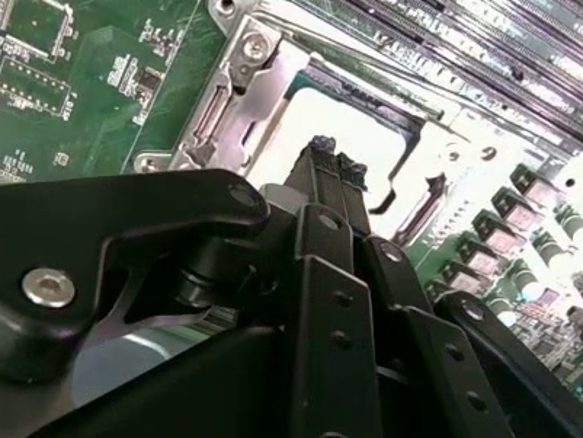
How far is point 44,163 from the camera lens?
0.183 meters

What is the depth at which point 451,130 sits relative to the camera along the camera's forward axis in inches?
7.03

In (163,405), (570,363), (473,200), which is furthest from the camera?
(570,363)

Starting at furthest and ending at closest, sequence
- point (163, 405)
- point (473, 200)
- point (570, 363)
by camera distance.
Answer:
1. point (570, 363)
2. point (473, 200)
3. point (163, 405)

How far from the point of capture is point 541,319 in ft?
0.735

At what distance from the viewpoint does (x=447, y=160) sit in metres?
0.182

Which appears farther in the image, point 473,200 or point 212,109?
point 473,200

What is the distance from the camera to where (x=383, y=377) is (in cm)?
9.2

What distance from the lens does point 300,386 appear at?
0.071m

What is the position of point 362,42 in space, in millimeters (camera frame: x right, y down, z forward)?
(20, -50, 165)

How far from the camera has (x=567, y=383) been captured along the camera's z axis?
243 mm

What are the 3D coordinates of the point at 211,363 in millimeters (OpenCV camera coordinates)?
(-11, 19, 77)

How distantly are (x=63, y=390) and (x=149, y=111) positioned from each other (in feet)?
0.389

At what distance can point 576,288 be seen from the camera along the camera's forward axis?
21.7 centimetres

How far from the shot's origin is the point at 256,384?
7.8cm

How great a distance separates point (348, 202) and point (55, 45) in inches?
3.83

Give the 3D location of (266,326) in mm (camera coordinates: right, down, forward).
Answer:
(-4, 17, 90)

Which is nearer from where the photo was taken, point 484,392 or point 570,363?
point 484,392

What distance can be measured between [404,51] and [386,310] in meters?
0.091

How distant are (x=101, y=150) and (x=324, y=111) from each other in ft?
0.236

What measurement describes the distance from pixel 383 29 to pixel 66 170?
10.8cm

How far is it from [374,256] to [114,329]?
0.177 ft

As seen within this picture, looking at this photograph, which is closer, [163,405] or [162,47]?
[163,405]
